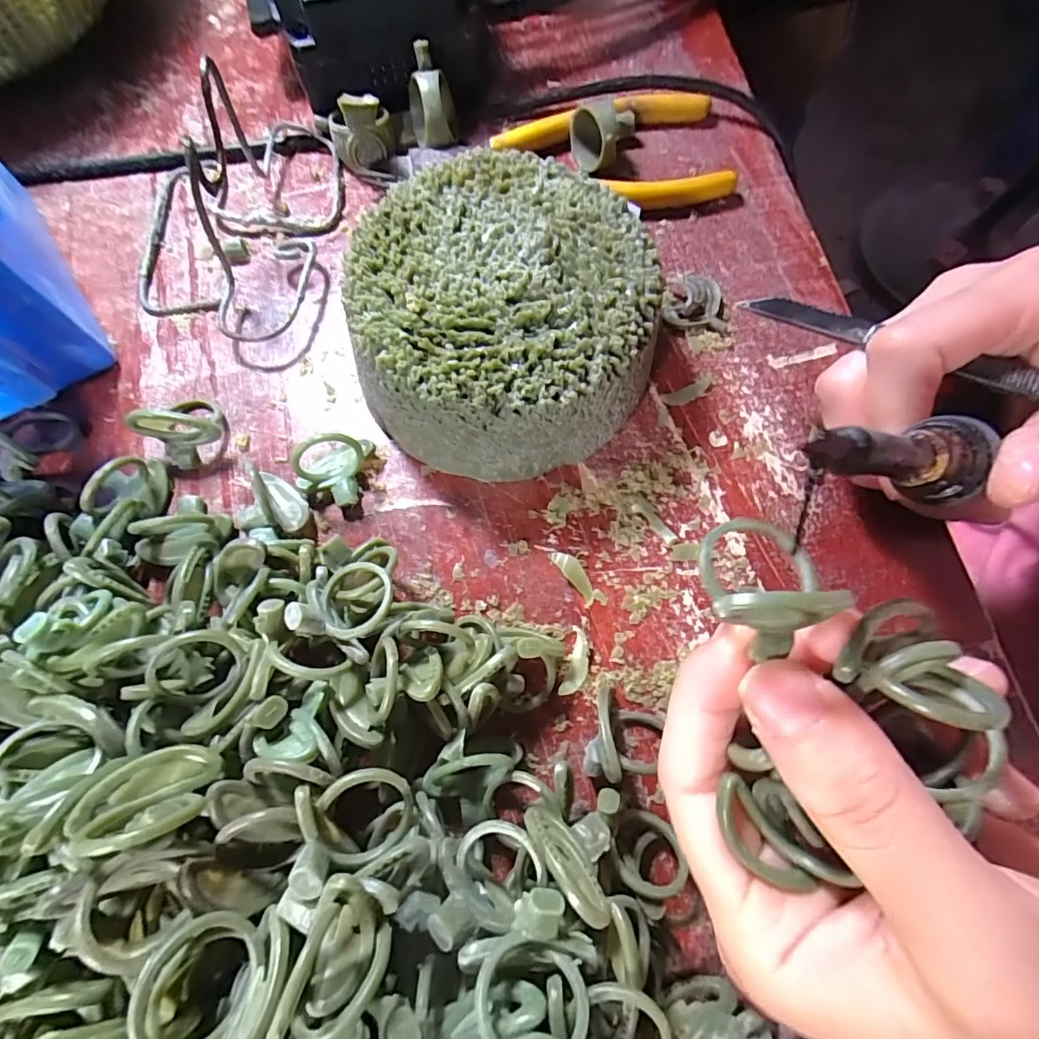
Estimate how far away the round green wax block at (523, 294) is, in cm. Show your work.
Endpoints: (498, 151), (498, 483)
Actual size: about 11.6 cm
Size in pixels = 483 - 151 = 332 px
Focal length: about 510 px
Distance from the camera = focal length * actual size / size in pixels = 510 * 11.6 / 332 = 17.8 cm
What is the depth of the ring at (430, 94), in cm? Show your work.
Endpoints: (420, 39), (438, 149)
Actual size: about 4.7 cm
Size in pixels = sqrt((438 - 420)^2 + (149 - 39)^2) = 111 px
Distance from the camera = focal length * actual size / size in pixels = 510 * 4.7 / 111 = 21.6 cm
